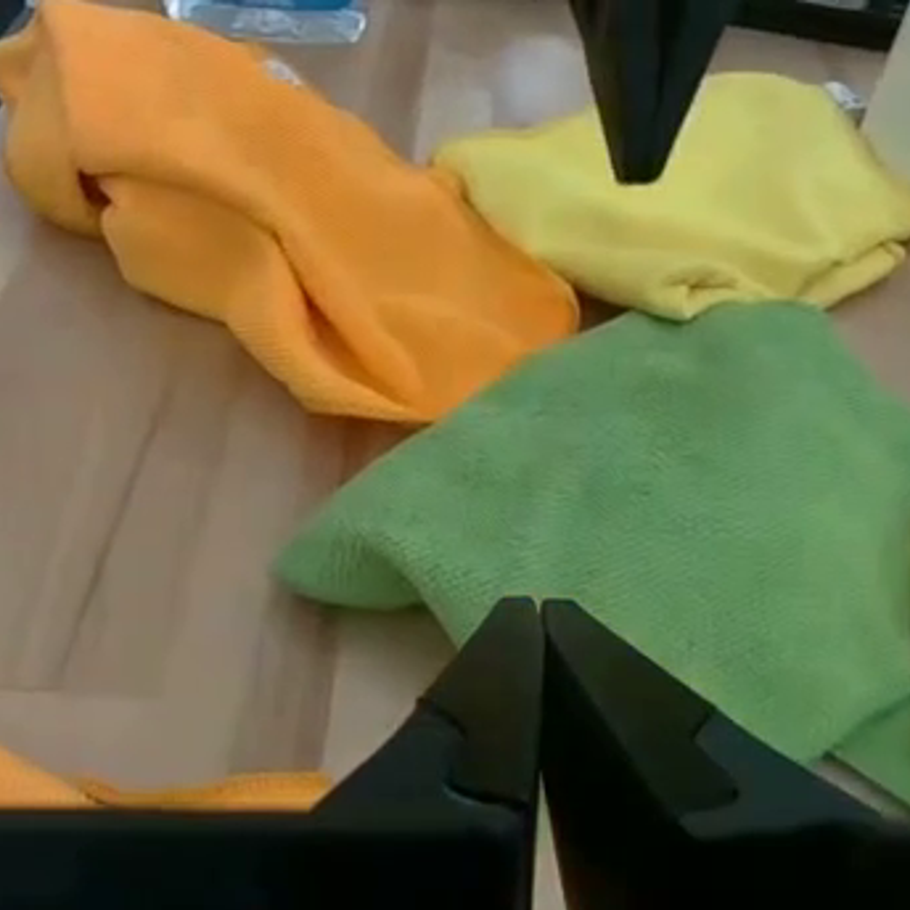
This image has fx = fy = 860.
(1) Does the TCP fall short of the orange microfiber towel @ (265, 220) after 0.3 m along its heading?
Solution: no
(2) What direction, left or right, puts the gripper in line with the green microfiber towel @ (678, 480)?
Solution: right
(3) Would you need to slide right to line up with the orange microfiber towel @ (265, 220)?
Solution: no
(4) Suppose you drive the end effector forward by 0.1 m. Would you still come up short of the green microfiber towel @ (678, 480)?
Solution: yes
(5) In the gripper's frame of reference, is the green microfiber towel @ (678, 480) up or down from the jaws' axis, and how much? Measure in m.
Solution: 0.029 down
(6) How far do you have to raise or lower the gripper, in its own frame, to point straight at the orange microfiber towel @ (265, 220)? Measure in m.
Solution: 0.036 up
